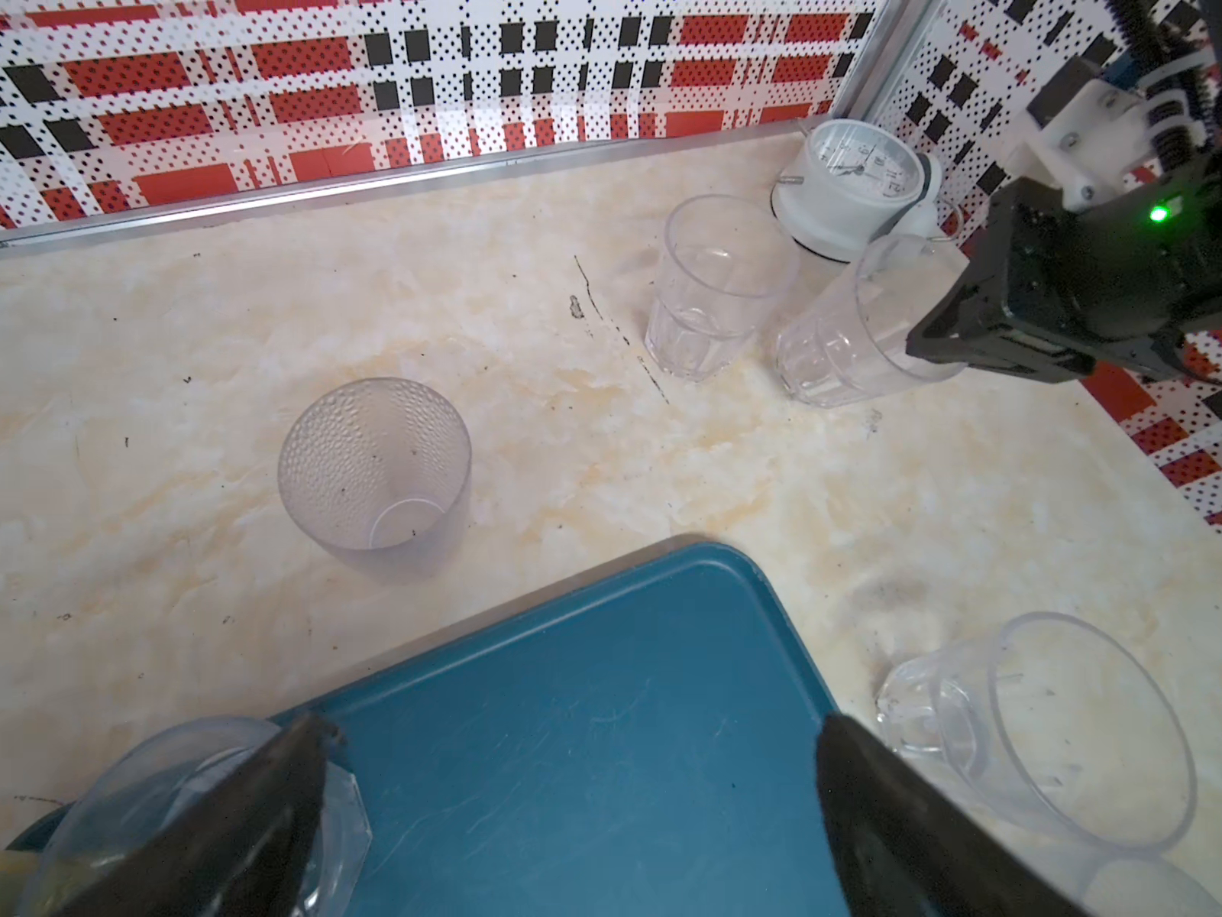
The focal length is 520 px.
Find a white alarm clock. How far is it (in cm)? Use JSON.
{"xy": [858, 183], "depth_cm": 43.6}
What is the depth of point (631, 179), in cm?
47.3
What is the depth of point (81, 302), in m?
0.346
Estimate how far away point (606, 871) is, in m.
0.240
